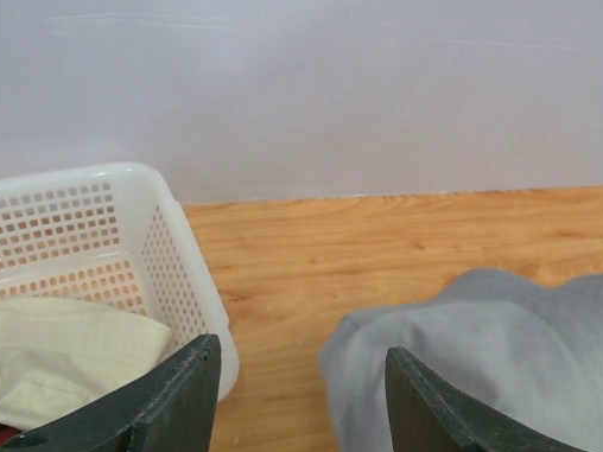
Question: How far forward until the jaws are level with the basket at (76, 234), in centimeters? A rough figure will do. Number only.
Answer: 30

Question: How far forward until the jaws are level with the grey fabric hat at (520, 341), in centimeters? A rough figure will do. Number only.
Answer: 6

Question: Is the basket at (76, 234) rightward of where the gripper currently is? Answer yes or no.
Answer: no

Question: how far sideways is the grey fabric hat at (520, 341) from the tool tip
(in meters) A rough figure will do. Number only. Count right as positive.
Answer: +0.10

